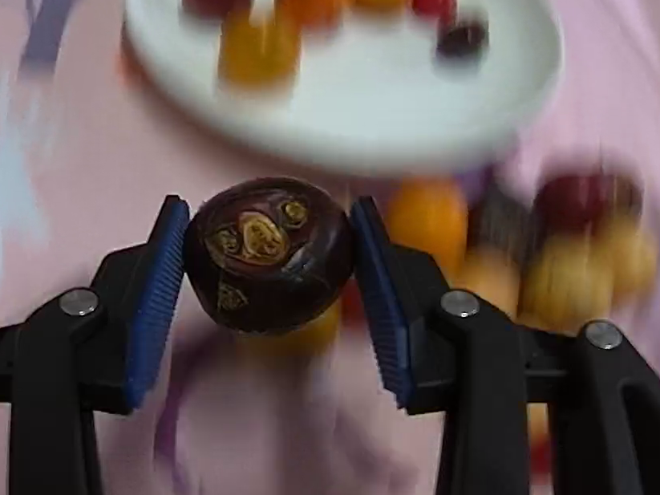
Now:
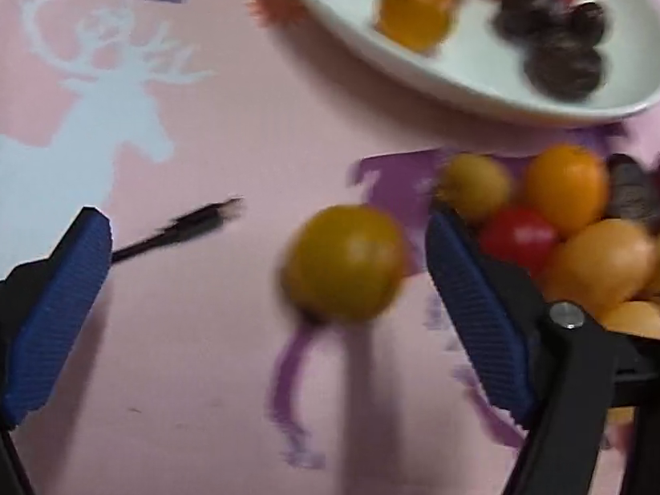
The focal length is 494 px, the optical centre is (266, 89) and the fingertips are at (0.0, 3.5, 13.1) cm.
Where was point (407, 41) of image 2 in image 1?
[258, 94]
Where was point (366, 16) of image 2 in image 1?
[212, 77]
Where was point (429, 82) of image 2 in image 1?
[274, 142]
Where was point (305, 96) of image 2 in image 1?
[165, 161]
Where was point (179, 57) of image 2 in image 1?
[50, 133]
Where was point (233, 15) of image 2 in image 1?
[101, 78]
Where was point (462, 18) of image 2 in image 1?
[321, 52]
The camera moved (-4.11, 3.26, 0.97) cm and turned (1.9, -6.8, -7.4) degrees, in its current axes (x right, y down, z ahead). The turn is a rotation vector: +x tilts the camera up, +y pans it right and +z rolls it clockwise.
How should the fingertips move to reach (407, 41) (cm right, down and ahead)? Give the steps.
Same point in image 1: (258, 94)
Lens distortion: small
With the camera's turn undone = (258, 94) rotated by (-1.9, 6.8, 7.4) degrees = (315, 113)
Disparity in x = 315 - 407 = -92 px
Pixels from centre = 315 - 266 = 49 px
Depth = (focal length · move right - pixels from centre · move ahead) / disparity = (494 · (-4.11) - 49 · 0.97) / (-92) = (-2030.34 - 47.53) / (-92) = -2077.87 / (-92) = 22.6 cm
Right of the camera ≈ 6.7 cm
Down from the camera ≈ -2.3 cm
Offset = (right, down, depth) - fingertips = (6.7, -2.3, 22.6) - (0.0, 3.5, 13.1) = (6.7, -5.8, 9.5) cm
Between the fingers? no
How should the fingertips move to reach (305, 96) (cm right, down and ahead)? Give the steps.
Same point in image 1: (165, 161)
Lens distortion: small
With the camera's turn undone = (165, 161) rotated by (-1.9, 6.8, 7.4) degrees = (215, 167)
Disparity in x = 215 - 305 = -90 px
Pixels from centre = 215 - 266 = -51 px
Depth = (focal length · move right - pixels from centre · move ahead) / disparity = (494 · (-4.11) - (-51) · 0.97) / (-90) = (-2030.34 - (-49.47)) / (-90) = -1980.87 / (-90) = 22.0 cm
Right of the camera = (x - centre x) · depth / focal length = (305 - 266) · 22.0 / 494 = 1.7 cm
Down from the camera = (y - centre y) · depth / focal length = (96 - 89) · 22.0 / 494 = 0.3 cm
Offset = (right, down, depth) - fingertips = (1.7, 0.3, 22.0) - (0.0, 3.5, 13.1) = (1.7, -3.2, 8.9) cm
Between the fingers? no
